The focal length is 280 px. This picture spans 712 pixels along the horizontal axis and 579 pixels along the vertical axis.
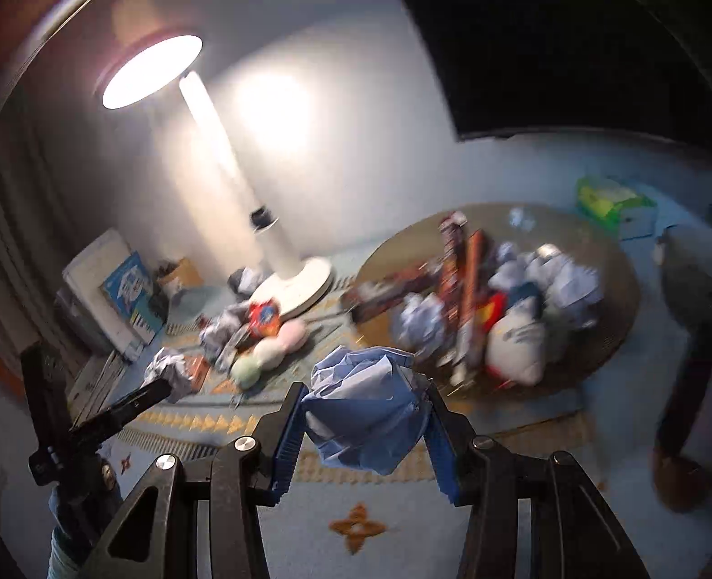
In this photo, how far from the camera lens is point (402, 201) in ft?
1.527

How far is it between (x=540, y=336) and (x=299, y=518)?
23.4 cm

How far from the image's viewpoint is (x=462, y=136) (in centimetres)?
29.7

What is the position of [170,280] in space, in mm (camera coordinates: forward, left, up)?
(533, 416, 31)

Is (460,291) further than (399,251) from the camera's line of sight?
No

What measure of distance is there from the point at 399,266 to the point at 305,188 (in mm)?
258

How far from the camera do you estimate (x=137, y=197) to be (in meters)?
0.504

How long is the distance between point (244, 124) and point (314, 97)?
0.133 m

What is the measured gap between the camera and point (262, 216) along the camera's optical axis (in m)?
0.431

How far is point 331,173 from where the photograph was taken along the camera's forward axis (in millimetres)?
453

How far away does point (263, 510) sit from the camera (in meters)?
0.180

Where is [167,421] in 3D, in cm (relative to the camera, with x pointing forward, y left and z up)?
(31.9, 29.0, -19.1)

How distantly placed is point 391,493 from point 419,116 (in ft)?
1.576

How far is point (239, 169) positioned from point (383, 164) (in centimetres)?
23.2

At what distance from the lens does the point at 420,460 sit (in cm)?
18.2

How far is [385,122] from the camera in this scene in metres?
0.390

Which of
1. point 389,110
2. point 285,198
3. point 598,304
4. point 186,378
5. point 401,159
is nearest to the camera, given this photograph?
point 598,304

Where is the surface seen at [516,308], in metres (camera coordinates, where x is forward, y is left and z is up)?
(0.187, -0.121, -0.012)

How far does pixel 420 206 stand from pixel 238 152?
0.347 metres

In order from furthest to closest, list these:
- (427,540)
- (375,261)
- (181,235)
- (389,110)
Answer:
(181,235), (389,110), (375,261), (427,540)

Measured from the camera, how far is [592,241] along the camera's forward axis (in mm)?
201

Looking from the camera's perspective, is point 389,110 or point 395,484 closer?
point 395,484

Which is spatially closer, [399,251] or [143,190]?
[399,251]
